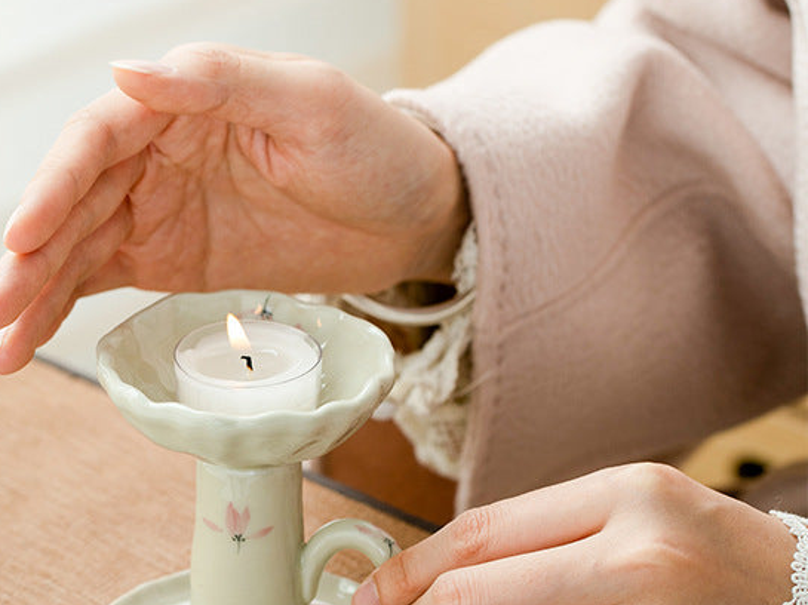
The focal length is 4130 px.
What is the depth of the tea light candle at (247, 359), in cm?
110.8
